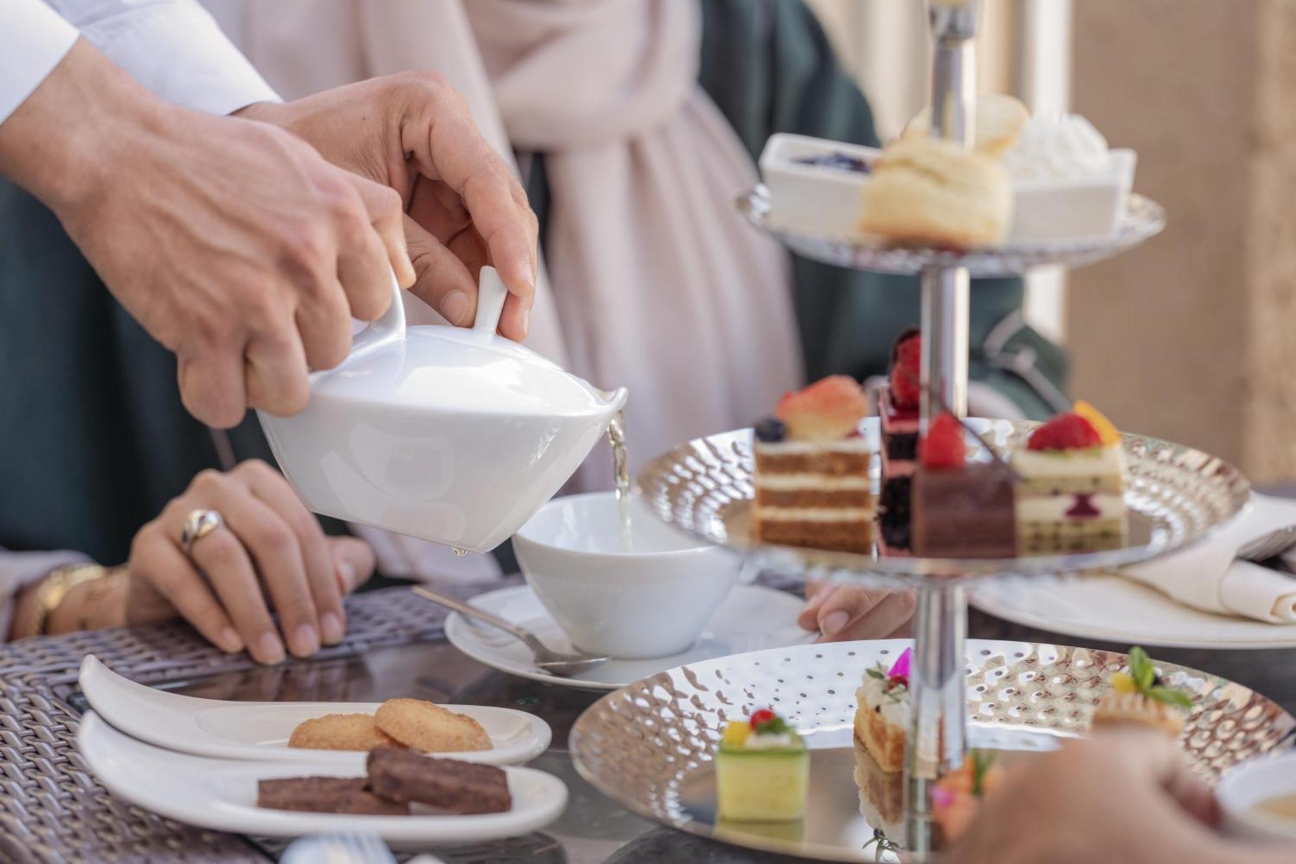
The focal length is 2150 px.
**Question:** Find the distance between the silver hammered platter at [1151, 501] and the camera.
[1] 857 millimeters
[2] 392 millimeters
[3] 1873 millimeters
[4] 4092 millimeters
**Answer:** 1

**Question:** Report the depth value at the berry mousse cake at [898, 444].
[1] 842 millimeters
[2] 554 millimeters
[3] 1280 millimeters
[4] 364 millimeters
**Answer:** 1

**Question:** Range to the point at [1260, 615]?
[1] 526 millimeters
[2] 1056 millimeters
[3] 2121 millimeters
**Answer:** 2

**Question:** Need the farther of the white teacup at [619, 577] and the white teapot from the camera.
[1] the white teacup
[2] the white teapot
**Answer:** 1

